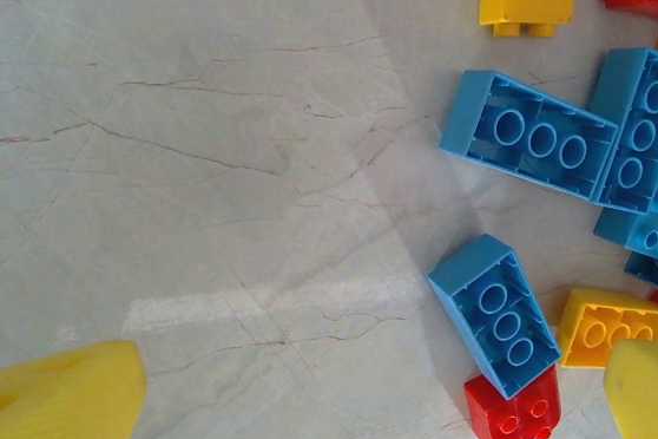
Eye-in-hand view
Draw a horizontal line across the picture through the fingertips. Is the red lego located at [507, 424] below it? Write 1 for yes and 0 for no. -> 1.
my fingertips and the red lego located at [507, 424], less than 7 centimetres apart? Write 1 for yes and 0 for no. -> 0
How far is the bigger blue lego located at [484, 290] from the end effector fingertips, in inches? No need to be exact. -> 4 inches.
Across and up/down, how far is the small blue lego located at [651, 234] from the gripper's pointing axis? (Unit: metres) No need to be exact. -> Move 0.12 metres to the right and 0.04 metres down.
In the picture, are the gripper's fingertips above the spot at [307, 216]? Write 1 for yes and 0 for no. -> 0.
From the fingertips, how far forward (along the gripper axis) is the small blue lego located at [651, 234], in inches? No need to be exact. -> Looks like 4 inches.
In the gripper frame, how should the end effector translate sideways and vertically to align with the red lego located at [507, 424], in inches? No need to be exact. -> To center the red lego located at [507, 424] on the tool axis, the gripper moves 2 inches to the right and 4 inches down.
